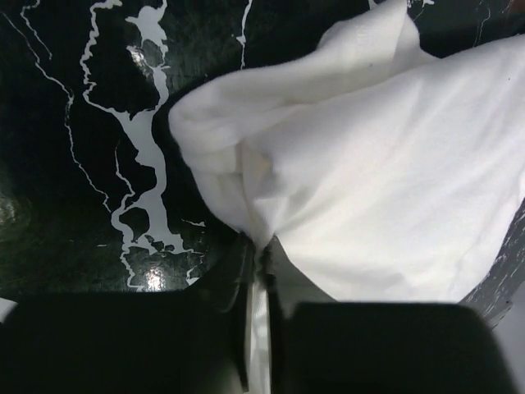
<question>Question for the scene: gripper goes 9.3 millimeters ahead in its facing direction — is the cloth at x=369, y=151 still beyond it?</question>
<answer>yes</answer>
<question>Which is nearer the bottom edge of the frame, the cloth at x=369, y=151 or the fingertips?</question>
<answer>the fingertips</answer>
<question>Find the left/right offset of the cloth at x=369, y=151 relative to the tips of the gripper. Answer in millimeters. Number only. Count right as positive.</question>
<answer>+46</answer>
